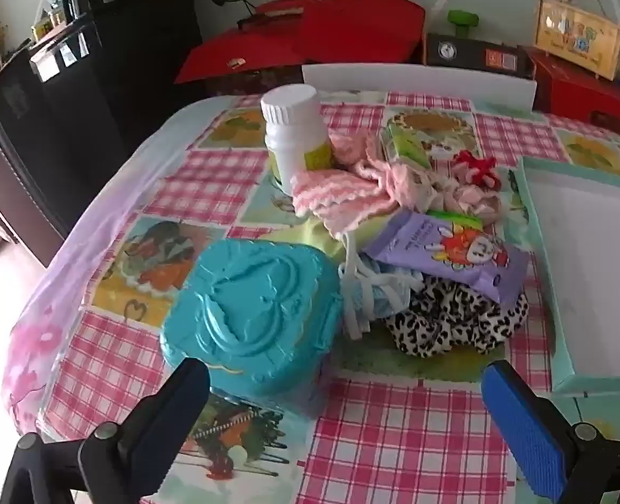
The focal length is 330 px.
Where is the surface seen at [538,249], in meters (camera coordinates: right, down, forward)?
(0.178, -0.004, 0.212)

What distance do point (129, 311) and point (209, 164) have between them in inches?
8.16

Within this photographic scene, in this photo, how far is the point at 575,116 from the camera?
1.351 ft

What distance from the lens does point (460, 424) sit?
0.540 ft

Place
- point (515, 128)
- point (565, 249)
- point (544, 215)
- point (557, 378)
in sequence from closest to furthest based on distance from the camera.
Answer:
point (557, 378), point (565, 249), point (544, 215), point (515, 128)

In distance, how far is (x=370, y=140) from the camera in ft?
0.941

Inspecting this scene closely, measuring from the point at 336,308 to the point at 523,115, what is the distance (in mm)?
438

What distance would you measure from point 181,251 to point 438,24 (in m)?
0.751

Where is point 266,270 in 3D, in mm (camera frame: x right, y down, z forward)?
(-21, 9, 157)

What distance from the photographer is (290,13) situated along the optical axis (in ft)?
2.020

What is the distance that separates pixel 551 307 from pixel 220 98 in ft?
1.902

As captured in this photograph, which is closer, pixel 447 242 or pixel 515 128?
pixel 447 242

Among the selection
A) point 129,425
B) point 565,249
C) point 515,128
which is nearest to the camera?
point 129,425

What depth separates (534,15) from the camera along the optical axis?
48.2cm

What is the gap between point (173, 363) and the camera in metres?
0.139

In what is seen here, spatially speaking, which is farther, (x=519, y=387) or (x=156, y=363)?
(x=156, y=363)

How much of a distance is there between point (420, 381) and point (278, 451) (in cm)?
10.0

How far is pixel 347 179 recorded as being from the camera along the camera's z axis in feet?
0.935

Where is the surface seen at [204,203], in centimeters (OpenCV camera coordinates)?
(-11.4, -5.2, 34.0)

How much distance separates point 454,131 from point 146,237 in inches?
14.85

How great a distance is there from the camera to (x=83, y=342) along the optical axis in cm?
24.6

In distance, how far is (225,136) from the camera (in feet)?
1.401

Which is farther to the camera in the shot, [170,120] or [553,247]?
[170,120]
